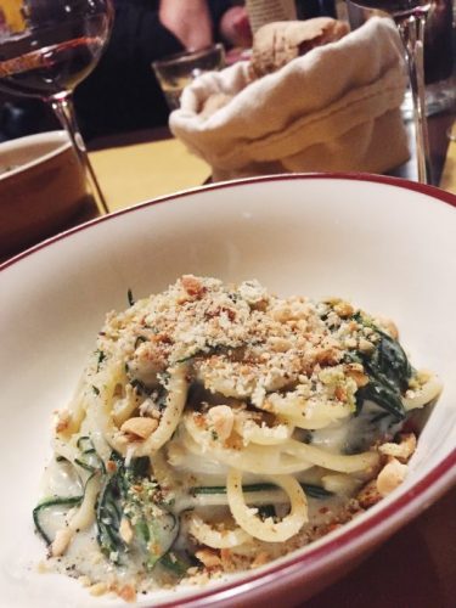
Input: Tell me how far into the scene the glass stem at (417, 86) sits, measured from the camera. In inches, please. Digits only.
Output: 23
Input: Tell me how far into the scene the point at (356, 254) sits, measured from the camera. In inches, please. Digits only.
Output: 21
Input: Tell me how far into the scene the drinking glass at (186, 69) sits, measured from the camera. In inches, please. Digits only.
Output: 39
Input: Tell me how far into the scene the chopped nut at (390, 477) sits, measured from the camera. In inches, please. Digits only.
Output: 17
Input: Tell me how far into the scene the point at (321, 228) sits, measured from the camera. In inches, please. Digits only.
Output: 22
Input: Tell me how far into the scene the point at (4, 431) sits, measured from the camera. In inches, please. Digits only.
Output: 21
